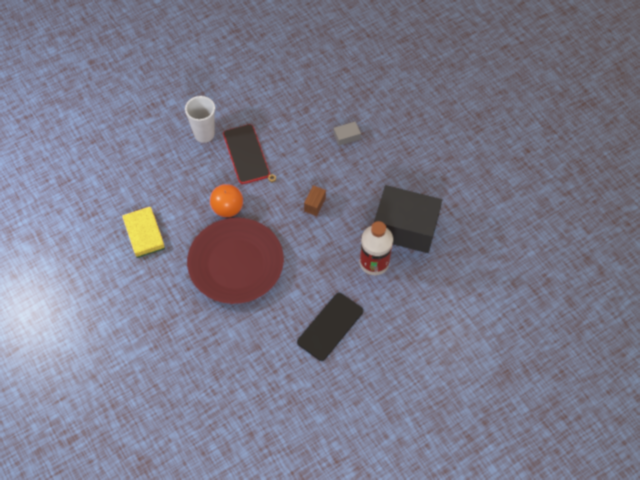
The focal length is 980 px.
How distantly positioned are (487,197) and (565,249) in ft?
0.679

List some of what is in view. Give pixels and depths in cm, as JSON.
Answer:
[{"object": "cup", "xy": [201, 118], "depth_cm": 226.6}, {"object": "sponge", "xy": [143, 232], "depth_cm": 213.0}]

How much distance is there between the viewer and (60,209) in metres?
2.185

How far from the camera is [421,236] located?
2.083 meters

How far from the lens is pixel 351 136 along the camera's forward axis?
2257mm

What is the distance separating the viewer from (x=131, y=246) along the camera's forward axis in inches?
84.35

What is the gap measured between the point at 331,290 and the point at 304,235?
0.145 m

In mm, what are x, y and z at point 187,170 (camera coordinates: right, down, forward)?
(-301, -158, 2236)

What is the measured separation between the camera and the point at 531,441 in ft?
6.376

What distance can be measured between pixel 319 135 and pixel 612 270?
0.722m

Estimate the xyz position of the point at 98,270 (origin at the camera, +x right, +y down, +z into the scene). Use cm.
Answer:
(-47.6, 6.6, 211.4)

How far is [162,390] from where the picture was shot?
1987 millimetres

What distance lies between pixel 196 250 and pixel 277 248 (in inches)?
6.87

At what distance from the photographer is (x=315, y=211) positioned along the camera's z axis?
216.4cm

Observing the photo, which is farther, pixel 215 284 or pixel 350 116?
pixel 350 116

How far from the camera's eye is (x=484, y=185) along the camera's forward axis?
2224mm

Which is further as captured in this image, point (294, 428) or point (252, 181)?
point (252, 181)

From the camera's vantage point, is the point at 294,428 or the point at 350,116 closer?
the point at 294,428
